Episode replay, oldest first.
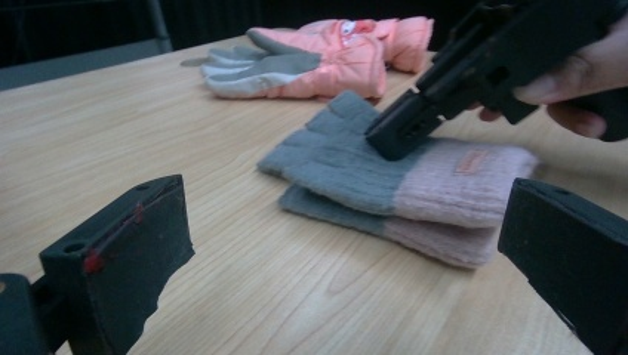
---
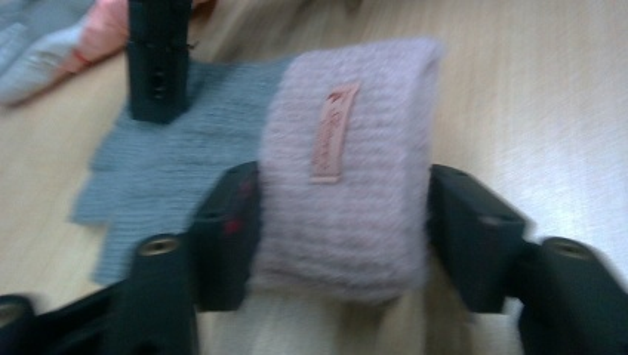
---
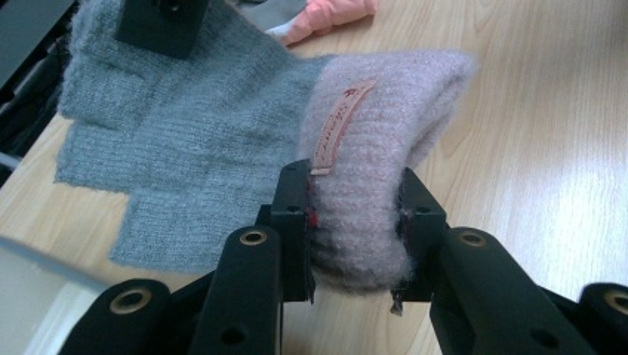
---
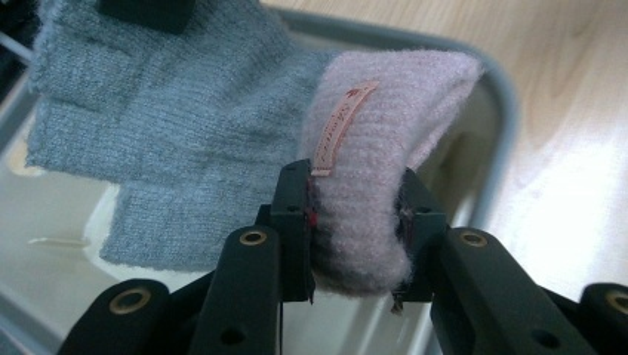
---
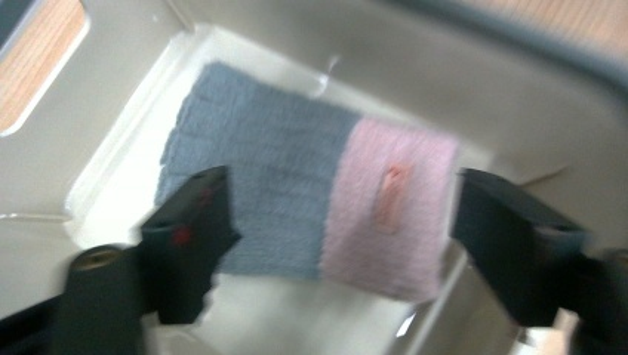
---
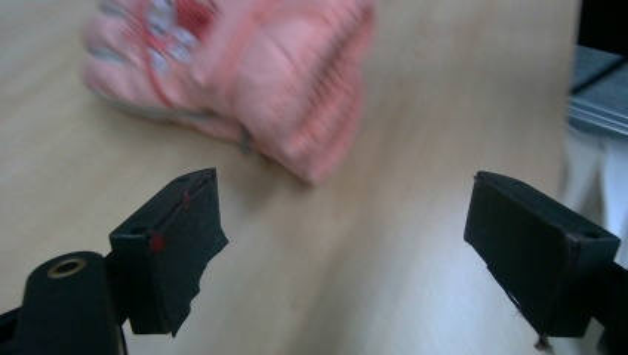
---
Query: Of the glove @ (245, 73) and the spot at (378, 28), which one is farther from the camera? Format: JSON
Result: {"value": "spot at (378, 28)"}
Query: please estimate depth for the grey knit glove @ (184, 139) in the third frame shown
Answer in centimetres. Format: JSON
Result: {"value_cm": 10.9}
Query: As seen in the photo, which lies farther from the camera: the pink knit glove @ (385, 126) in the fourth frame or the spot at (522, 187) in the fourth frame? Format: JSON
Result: {"value": "spot at (522, 187) in the fourth frame"}
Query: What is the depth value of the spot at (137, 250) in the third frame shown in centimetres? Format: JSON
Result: {"value_cm": 10.9}
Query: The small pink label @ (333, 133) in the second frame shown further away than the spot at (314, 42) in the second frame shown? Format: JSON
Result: {"value": false}
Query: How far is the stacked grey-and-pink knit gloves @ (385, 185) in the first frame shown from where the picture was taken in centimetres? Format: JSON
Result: {"value_cm": 17.5}
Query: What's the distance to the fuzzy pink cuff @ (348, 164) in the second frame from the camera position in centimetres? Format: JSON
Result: {"value_cm": 8.8}
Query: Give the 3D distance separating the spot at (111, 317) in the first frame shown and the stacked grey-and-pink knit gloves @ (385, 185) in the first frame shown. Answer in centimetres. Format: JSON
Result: {"value_cm": 14.0}
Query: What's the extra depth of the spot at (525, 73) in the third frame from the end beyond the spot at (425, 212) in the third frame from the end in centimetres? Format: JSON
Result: {"value_cm": 13.6}
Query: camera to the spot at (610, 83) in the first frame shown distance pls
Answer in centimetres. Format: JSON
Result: {"value_cm": 15.4}
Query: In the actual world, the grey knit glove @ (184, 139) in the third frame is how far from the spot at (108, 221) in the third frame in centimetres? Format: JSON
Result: {"value_cm": 25.9}
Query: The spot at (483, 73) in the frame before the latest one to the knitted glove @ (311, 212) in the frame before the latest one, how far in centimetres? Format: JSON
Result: {"value_cm": 9.7}
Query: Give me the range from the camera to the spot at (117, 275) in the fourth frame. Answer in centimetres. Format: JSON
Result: {"value_cm": 23.2}
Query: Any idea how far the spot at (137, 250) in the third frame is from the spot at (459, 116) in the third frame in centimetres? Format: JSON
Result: {"value_cm": 23.5}
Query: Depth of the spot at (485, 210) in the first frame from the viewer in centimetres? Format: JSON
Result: {"value_cm": 13.3}
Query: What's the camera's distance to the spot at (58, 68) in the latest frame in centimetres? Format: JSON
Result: {"value_cm": 27.7}
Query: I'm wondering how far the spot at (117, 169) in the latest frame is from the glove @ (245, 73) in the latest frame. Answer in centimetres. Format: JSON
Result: {"value_cm": 12.6}
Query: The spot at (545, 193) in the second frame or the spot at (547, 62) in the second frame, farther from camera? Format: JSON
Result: {"value": "spot at (547, 62) in the second frame"}
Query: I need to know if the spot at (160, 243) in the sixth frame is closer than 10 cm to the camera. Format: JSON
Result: {"value": true}
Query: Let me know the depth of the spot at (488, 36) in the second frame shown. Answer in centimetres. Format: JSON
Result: {"value_cm": 13.5}
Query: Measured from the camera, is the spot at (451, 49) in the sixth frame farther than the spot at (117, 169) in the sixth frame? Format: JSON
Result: {"value": true}
